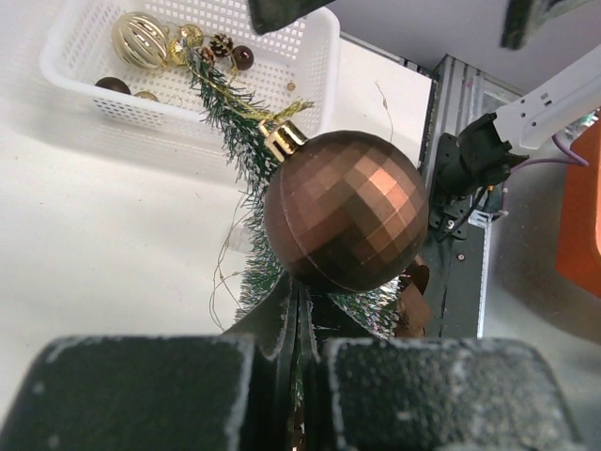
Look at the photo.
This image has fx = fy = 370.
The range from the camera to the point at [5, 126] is 48.1 cm.
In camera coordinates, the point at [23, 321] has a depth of 40.6 cm.
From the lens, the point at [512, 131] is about 46.9 cm away.
